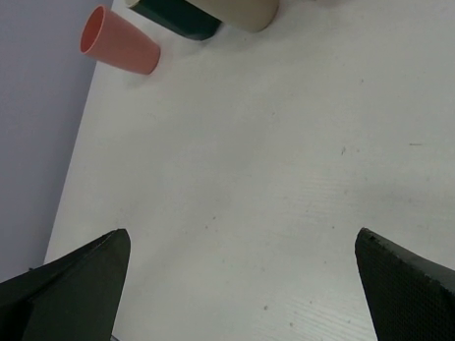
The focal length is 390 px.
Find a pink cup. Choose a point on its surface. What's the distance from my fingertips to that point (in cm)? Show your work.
Where the fingertips would meet: pixel (240, 229), depth ≈ 14.9 cm
Pink cup: pixel (110, 39), depth ≈ 55.7 cm
Forward = object depth - fingertip depth = 55.7 - 14.9 = 40.8 cm
Right of the fingertips ≈ -19.2 cm
Down from the fingertips ≈ -22.5 cm
Total distance = √(forward² + right² + down²) = √(40.8² + (-19.2)² + (-22.5)²) = 50.4 cm
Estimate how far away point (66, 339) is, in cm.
9.7
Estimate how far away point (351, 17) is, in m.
0.369
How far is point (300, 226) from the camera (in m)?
0.355
